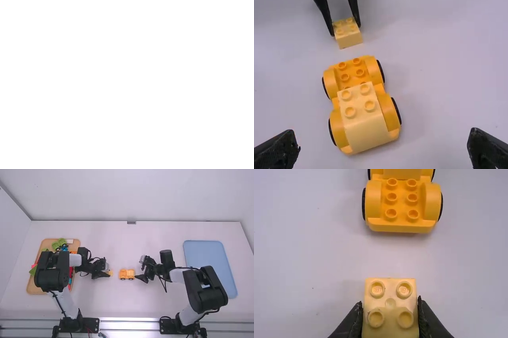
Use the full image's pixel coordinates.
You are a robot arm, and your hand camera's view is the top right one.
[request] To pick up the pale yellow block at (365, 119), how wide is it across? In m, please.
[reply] Maybe 0.030 m.
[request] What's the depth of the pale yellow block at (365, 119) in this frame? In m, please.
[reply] I'd estimate 0.136 m.
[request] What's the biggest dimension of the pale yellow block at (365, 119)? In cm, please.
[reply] Best guess, 5.2 cm.
